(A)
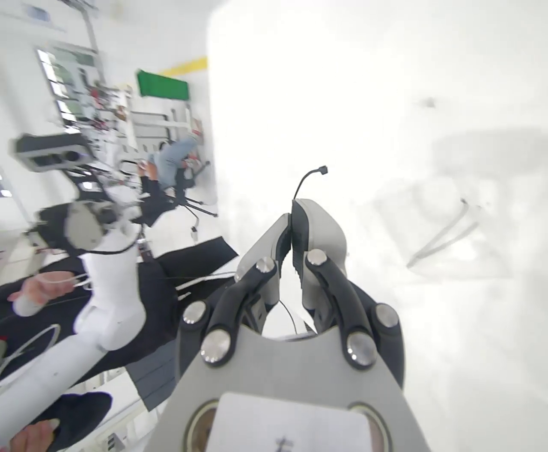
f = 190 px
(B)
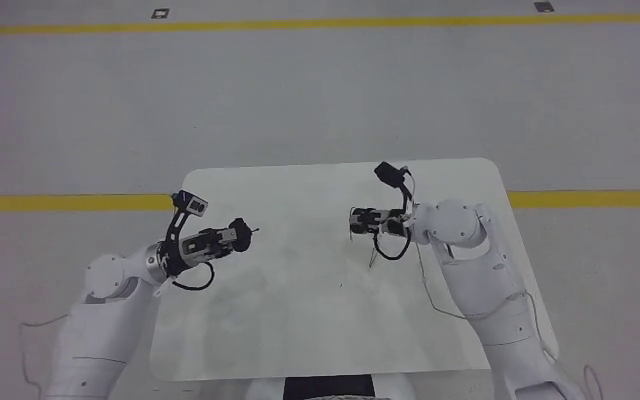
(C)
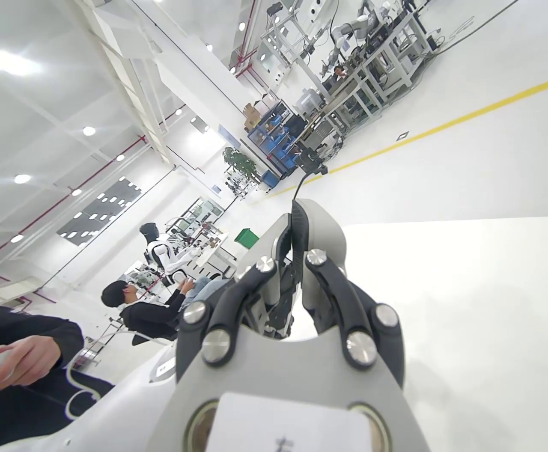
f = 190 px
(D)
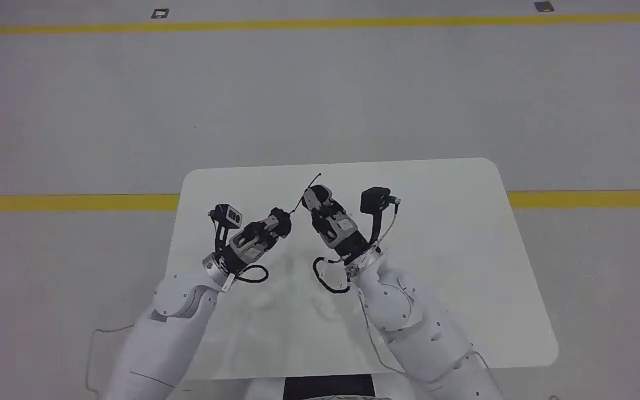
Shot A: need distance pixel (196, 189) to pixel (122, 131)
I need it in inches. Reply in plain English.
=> Around 42.5 inches.
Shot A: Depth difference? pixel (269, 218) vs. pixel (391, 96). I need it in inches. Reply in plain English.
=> 8.4 inches more distance.
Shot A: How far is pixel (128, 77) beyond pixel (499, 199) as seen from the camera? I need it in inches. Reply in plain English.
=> Something like 138.6 inches.
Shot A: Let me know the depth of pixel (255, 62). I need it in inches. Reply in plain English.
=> Its depth is about 13.9 inches.
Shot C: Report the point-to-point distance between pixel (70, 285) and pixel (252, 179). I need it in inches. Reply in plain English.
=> Looks like 216.7 inches.
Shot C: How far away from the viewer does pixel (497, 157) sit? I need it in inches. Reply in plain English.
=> About 47.2 inches.
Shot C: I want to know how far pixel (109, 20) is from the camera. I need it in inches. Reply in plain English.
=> 132.6 inches, roughly.
